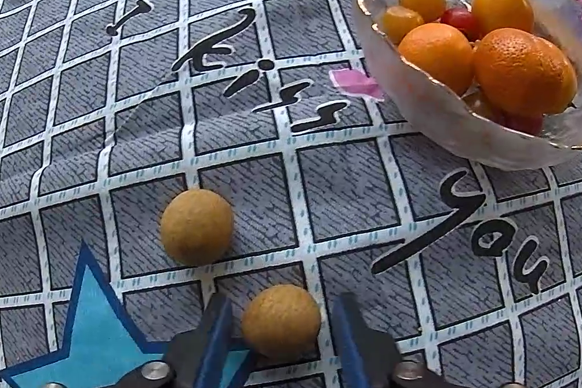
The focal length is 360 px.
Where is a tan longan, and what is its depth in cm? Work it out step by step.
Pixel: (281, 322)
Edge pixels: (243, 311), (318, 332)
Span in pixels = sqrt((318 - 243)^2 + (332 - 311)^2) = 78 px
True span ≈ 2.5 cm
Distance from the camera = focal length * true span / span in pixels = 360 * 2.5 / 78 = 11.5 cm
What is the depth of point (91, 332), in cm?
12.6
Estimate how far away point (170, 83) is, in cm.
14.8
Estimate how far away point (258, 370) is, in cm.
12.0
